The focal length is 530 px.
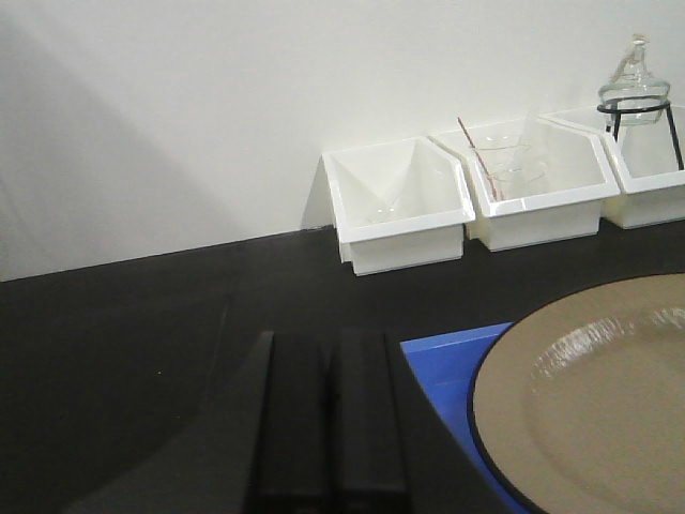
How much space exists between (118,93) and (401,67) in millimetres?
395

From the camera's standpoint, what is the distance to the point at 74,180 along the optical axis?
0.761 meters

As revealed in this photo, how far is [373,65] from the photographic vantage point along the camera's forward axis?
0.750 metres

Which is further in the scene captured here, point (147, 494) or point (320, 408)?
point (320, 408)

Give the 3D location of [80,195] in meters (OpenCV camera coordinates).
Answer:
(-0.358, -0.057, 0.771)

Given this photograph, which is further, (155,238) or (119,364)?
(155,238)

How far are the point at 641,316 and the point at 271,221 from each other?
54.0 centimetres

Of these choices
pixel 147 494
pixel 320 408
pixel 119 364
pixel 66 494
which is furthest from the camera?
pixel 119 364

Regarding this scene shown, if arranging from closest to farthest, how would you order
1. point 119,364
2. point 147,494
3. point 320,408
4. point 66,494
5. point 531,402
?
point 147,494 < point 320,408 < point 531,402 < point 66,494 < point 119,364

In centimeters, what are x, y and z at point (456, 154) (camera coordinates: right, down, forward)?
(15.5, -9.7, 64.1)

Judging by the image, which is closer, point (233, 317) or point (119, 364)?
point (119, 364)

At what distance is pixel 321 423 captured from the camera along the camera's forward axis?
0.085 m

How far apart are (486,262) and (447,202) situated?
0.087 metres

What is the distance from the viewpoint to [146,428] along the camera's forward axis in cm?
43.5

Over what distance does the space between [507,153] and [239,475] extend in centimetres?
78.5

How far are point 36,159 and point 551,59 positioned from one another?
745mm

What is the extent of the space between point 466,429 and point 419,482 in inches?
12.93

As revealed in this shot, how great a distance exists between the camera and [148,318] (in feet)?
2.027

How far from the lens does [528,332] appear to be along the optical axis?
384 millimetres

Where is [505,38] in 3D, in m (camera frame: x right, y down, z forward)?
(0.251, -0.279, 0.754)

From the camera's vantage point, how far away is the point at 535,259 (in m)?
0.592

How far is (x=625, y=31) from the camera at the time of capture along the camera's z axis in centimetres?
76.6

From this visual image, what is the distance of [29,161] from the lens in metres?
0.744
